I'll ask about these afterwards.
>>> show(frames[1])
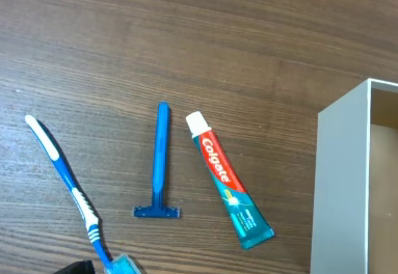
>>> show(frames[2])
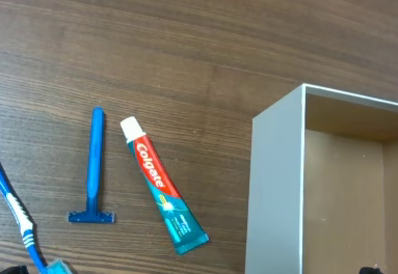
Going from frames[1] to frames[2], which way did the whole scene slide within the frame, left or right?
Left
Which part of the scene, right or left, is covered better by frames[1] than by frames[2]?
Left
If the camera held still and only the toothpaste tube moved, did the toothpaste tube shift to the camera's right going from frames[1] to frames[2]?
No
